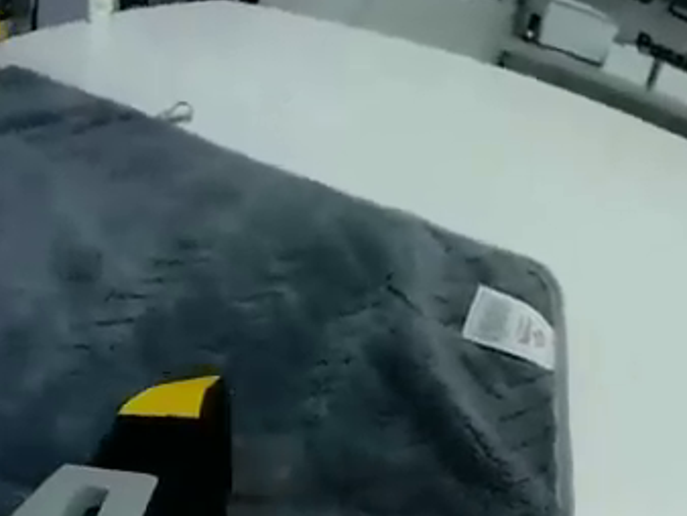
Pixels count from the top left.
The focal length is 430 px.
Input: Let me know the depth of the point at column 273, row 151. (in m) Number only.
Output: 0.346
Input: Which one's nearer, the point at column 192, row 27 or the point at column 234, row 59?
Output: point at column 234, row 59
Input: Of the point at column 370, row 468 and the point at column 588, row 137, is the latter farther from the camera? Return a boolean.
Output: true
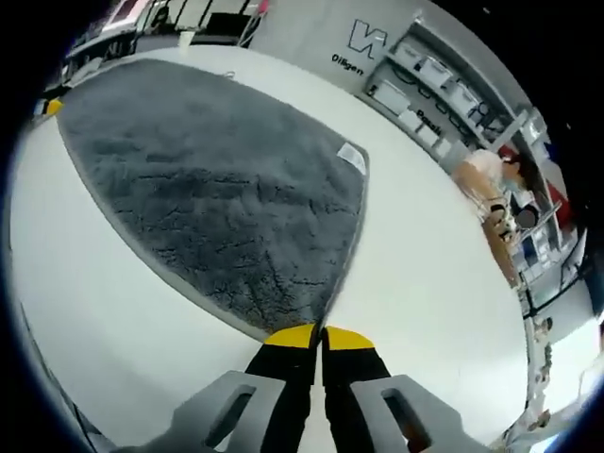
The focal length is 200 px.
Input: Let me know the depth of the point at column 427, row 268. (in m) Number only.
Output: 0.188
Input: Which one's nearer, the point at column 351, row 318 or the point at column 197, row 380?
Output: point at column 197, row 380
Input: Of the point at column 429, row 319 and the point at column 195, row 325, is the latter farther from the camera? Return a boolean.
Output: false
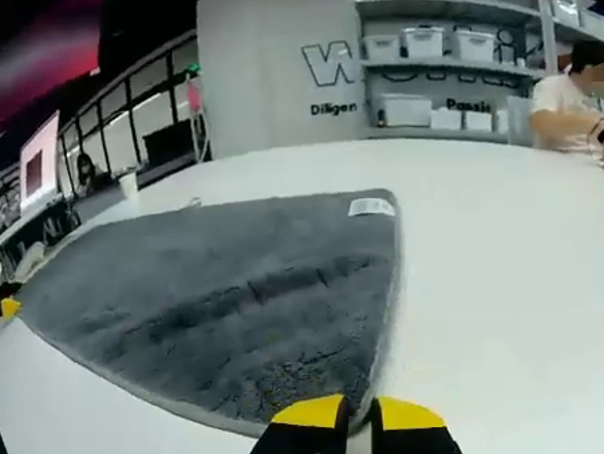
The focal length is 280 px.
Input: Let me know the depth of the point at column 287, row 439. (in m) Number only.
Output: 0.069
Input: Which one's nearer, the point at column 565, row 378 or the point at column 134, row 281?
Output: point at column 565, row 378
Input: Of the point at column 541, row 113 and the point at column 133, row 218, is the latter farther from the camera? Return a boolean.
Output: false
